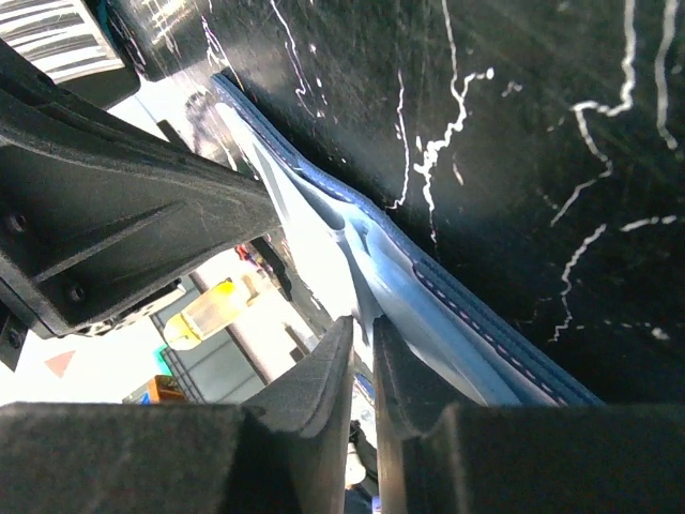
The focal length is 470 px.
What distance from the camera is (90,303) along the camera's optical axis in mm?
161

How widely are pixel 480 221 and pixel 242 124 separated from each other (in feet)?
0.298

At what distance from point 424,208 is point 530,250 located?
2.5cm

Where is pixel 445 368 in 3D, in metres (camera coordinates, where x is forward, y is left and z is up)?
(0.099, -0.022, -0.024)

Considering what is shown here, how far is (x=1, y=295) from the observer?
0.140 meters

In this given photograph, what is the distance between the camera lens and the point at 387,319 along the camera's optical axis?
0.412ft

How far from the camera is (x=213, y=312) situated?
2.827 ft

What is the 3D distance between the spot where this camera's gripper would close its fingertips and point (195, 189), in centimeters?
6.9

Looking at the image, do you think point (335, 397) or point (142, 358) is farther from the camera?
point (142, 358)

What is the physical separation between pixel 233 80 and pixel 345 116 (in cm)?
6.7

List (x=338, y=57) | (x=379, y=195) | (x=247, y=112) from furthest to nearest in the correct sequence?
(x=247, y=112), (x=379, y=195), (x=338, y=57)

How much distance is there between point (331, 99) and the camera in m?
0.090

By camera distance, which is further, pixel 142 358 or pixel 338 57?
pixel 142 358

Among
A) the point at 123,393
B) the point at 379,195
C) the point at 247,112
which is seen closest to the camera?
the point at 379,195

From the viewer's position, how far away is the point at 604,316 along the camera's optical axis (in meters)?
0.059

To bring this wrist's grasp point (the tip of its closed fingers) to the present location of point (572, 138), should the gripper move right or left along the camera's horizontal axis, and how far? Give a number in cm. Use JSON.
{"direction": "right", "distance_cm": 1.7}

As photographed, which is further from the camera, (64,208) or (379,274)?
(64,208)

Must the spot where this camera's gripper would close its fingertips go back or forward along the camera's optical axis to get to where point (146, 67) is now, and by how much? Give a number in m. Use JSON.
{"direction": "forward", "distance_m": 0.137}

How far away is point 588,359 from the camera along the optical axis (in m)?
0.068

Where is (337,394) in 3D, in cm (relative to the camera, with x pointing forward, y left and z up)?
(8.5, 0.1, -2.5)

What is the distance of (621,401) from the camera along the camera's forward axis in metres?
0.067

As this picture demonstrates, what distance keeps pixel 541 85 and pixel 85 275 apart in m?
0.160

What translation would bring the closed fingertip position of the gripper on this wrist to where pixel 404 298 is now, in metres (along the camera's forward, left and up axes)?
(-0.052, -0.007, 0.012)

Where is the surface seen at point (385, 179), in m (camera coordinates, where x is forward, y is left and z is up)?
(0.091, -0.009, 0.015)

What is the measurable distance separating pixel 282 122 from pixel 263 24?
0.032 meters

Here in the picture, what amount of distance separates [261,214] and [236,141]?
42mm

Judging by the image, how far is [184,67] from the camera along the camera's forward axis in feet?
0.622
